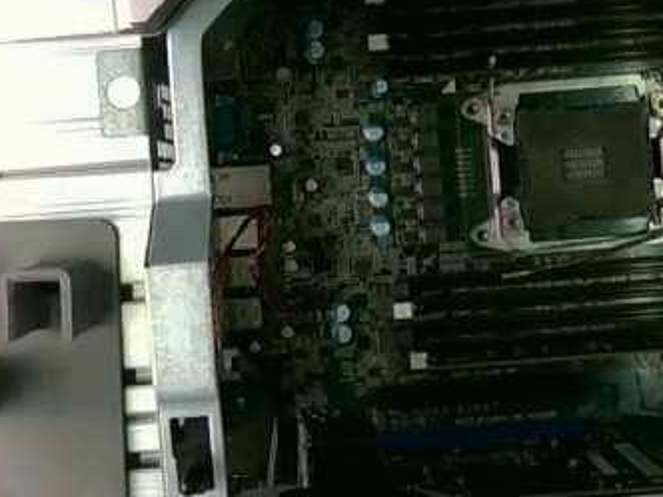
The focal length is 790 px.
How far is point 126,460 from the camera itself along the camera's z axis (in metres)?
0.37

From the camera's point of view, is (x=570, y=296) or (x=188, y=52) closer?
(x=188, y=52)

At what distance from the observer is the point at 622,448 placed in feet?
1.09

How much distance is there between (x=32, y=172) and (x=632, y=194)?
0.27m

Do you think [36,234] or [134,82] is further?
[36,234]

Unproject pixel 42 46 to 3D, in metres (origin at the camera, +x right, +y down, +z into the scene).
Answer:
(-0.136, -0.095, 0.360)

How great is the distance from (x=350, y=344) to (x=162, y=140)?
16.7 centimetres

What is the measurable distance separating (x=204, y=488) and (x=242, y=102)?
0.19 meters

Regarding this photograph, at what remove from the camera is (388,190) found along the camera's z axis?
350 millimetres

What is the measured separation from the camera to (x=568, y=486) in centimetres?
29.7

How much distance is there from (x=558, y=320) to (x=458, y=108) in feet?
0.34

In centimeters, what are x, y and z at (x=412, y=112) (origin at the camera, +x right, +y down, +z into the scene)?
(3.6, -6.0, 34.8)

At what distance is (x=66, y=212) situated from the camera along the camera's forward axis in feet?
1.20

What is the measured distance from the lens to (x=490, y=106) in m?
0.35

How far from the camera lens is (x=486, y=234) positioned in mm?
352

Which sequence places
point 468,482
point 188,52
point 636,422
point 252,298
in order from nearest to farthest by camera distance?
point 188,52 → point 468,482 → point 252,298 → point 636,422

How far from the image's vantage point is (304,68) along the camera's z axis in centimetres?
34.6

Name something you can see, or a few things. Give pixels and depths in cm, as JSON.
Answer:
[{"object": "green board", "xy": [316, 142], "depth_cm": 34.8}, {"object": "grey tray", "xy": [58, 484], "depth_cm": 37.2}]
